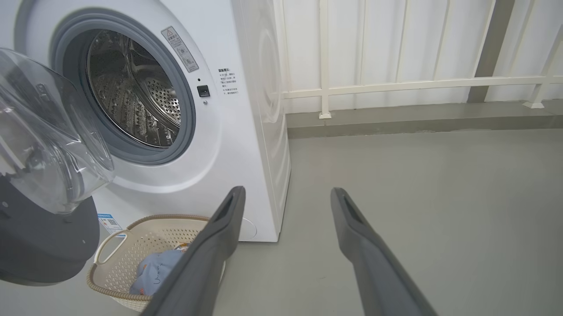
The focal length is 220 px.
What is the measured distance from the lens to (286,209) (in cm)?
74.0

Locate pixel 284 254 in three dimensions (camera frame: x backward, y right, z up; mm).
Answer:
(-588, 10, -263)

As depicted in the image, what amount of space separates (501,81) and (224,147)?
4.275 ft

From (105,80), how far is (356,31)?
3.440 ft

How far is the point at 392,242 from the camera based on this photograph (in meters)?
0.58

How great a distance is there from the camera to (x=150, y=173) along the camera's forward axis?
1.812 feet

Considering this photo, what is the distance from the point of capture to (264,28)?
1.661 feet

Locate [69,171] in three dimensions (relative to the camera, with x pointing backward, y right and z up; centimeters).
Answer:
(-32.9, -33.2, -2.2)

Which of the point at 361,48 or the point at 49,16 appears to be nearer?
the point at 49,16

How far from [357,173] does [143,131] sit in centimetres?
75.2

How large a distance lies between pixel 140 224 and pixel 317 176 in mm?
620

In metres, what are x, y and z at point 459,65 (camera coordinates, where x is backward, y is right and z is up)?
(-1.016, 0.865, 0.452)

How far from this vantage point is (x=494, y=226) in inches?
22.45

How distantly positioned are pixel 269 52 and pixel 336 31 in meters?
0.69

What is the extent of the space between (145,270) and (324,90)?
1.03 metres

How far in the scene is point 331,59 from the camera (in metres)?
1.13

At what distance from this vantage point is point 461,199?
0.67 meters

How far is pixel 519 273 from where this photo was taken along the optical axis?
0.45 metres

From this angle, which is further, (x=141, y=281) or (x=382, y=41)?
(x=382, y=41)

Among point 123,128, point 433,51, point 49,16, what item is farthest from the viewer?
point 433,51

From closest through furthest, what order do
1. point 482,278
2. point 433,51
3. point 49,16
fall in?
point 49,16 → point 482,278 → point 433,51

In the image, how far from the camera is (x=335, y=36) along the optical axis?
3.517ft

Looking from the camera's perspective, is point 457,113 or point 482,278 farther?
point 457,113
